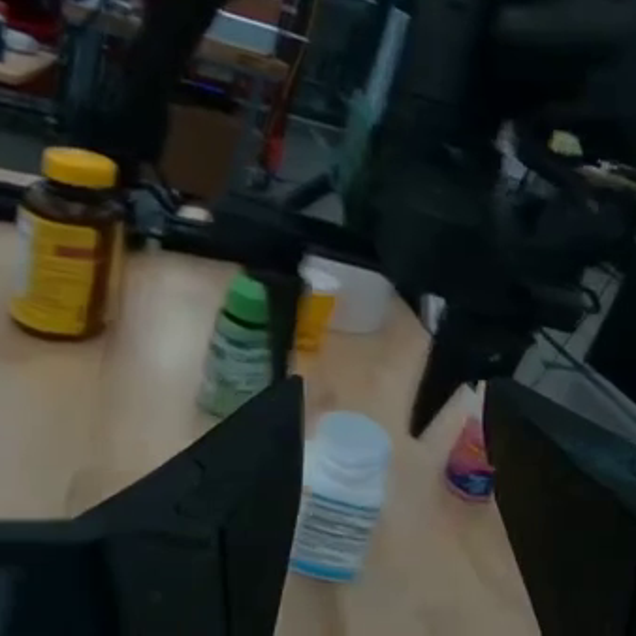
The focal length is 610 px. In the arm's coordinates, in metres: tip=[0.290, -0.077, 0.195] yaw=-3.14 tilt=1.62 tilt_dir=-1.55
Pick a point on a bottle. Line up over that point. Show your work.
Bottle: at (349, 450)
Going straight down, the gripper lands: below the picture
Error right in the picture ≈ 0.022 m
Error up in the picture ≈ 0.174 m
Picture right, in the arm's axes = (cos(yaw), sin(yaw)) = (cos(-3.14), sin(-3.14)) = (-1.000, -0.002)
Picture up, in the arm's axes = (-sin(yaw), cos(yaw)) = (0.002, -1.000)
Move = error right * picture right + error up * picture up = 0.022 * (-1.000, -0.002) + 0.174 * (0.002, -1.000) = (-0.022, -0.174) m
New position = tip + move = (0.290, -0.077) + (-0.022, -0.174) = (0.268, -0.251) m
Length of the move = sqrt((-0.022)^2 + (-0.174)^2) = 0.175 m
Already lined up (within 0.02 m)? 0.175 >= 0.02, so no
